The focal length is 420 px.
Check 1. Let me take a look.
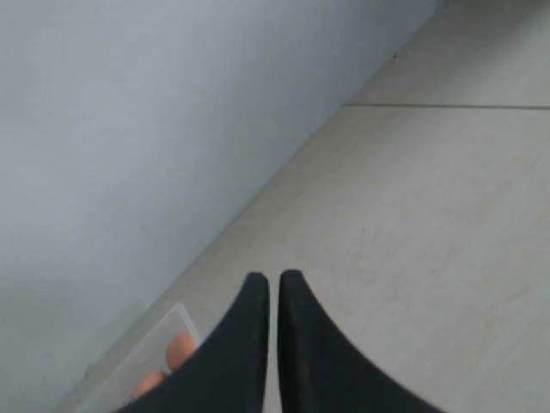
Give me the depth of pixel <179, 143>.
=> 26 inches
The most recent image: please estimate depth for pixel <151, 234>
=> 26 inches
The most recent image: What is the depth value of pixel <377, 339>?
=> 14 inches
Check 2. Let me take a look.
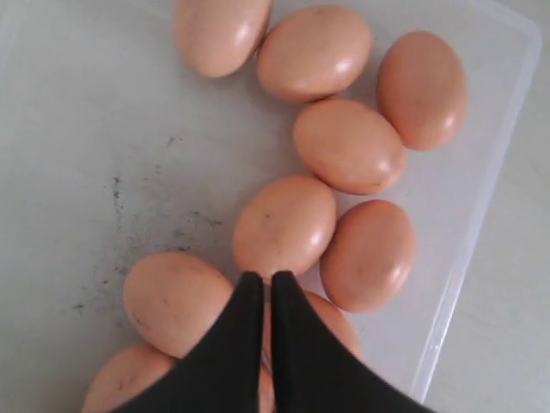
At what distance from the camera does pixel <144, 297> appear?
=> 7 inches
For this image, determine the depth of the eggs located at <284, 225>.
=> 7 inches
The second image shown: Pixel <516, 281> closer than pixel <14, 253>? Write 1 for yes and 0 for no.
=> 0
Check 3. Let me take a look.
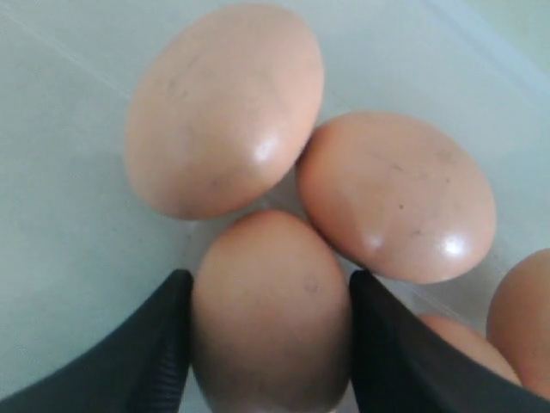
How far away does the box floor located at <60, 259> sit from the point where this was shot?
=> 5 inches
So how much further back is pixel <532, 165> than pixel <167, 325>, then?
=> 3 inches
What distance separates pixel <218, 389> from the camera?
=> 4 inches
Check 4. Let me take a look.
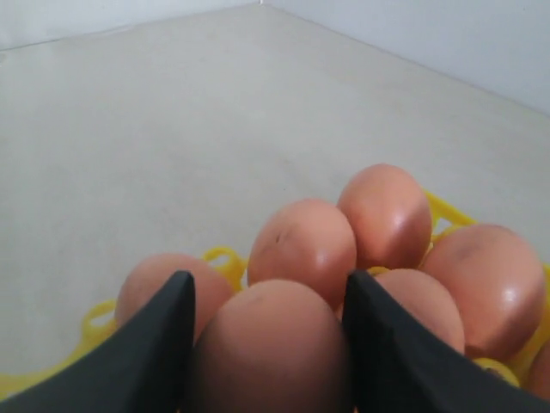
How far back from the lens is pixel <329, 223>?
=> 7 inches
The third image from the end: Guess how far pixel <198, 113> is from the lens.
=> 9 inches
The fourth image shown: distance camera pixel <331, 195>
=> 12 inches
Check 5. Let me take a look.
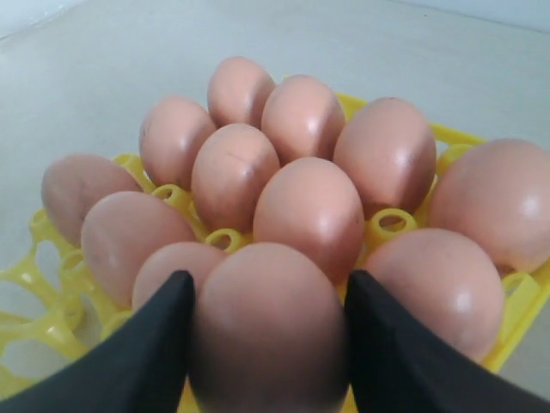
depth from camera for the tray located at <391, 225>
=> 7 inches
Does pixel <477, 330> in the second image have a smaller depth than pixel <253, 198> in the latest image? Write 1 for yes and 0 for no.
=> 0
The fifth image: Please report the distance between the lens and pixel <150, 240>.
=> 6 inches
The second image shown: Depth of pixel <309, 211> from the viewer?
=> 8 inches
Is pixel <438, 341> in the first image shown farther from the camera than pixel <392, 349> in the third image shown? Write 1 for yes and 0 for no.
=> 1
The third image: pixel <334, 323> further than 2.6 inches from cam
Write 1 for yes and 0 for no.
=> 1
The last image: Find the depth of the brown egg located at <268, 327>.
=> 4 inches
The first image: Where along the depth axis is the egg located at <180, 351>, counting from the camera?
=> 18 inches
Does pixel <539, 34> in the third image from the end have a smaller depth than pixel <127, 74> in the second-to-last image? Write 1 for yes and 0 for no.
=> 1
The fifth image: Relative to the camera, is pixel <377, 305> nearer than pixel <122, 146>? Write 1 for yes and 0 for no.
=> 1
